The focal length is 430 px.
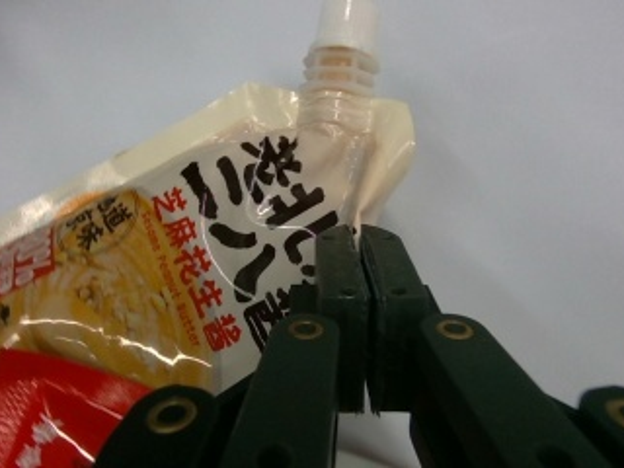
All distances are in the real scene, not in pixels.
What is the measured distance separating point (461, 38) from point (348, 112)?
0.094 metres

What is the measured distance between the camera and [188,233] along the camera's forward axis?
0.107 m

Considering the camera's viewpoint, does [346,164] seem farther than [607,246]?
No

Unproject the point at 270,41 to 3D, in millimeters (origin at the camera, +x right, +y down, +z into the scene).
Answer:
(-17, -80, 177)

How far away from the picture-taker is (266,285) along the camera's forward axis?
0.320 feet

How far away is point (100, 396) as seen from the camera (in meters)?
0.107

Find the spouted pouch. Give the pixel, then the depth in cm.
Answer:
(197, 264), 11.6 cm

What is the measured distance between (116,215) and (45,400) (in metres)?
0.050

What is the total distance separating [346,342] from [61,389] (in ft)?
0.255

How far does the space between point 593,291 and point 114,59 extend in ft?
0.653

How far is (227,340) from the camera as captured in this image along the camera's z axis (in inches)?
3.91

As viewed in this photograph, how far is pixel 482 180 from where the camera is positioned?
0.150 metres

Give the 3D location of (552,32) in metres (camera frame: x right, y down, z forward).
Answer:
(0.101, -0.085, 0.175)

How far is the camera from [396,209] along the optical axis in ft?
0.480

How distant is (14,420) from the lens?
104 mm

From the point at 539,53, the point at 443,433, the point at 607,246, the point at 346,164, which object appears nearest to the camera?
the point at 443,433

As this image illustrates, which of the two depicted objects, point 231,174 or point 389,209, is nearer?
point 231,174

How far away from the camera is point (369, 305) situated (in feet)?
0.263
